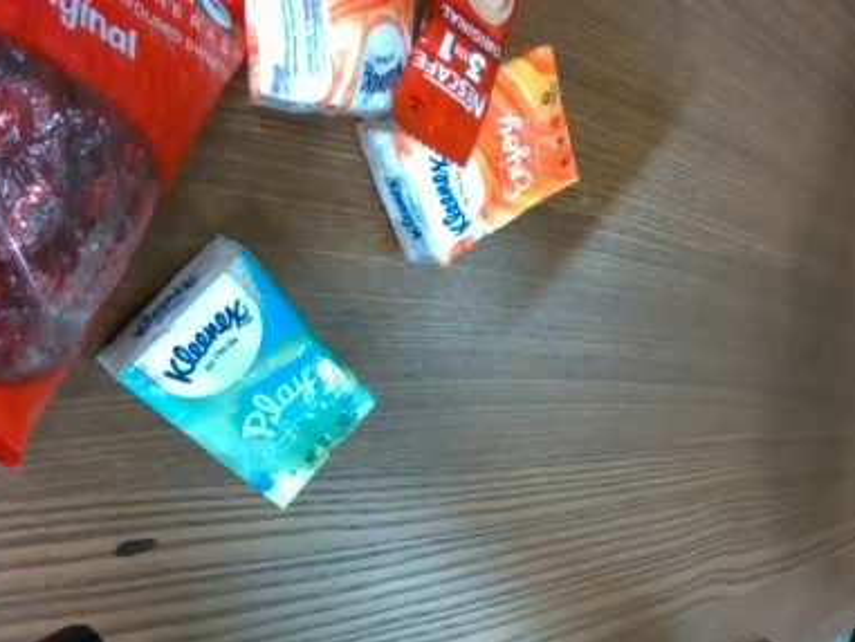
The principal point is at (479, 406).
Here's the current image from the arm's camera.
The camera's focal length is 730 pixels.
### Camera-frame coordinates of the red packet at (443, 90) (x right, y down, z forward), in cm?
(-1.0, -9.8, 22.5)

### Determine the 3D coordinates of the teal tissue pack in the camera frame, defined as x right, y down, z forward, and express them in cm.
(-7.4, -1.4, 20.8)

